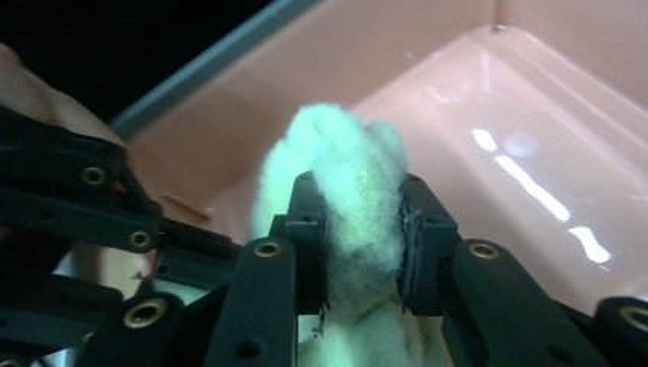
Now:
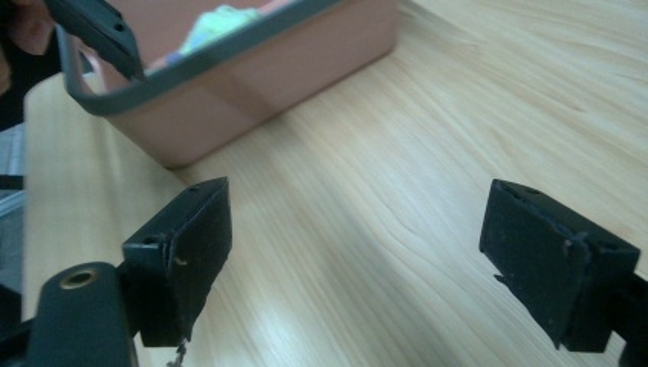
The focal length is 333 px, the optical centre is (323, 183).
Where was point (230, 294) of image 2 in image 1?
out of view
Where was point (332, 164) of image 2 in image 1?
out of view
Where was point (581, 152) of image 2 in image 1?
out of view
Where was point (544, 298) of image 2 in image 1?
on the gripper
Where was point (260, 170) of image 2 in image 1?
out of view
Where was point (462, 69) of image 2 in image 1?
out of view
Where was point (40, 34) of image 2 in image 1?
moved
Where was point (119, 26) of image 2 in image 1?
moved
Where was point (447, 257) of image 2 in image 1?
out of view
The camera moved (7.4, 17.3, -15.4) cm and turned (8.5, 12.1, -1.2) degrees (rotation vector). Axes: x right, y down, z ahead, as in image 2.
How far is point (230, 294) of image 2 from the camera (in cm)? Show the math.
In image 1: out of view, so can't triangulate
Depth ≈ 21.1 cm
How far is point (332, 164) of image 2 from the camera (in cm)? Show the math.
In image 1: out of view, so can't triangulate
Depth ≈ 25.2 cm
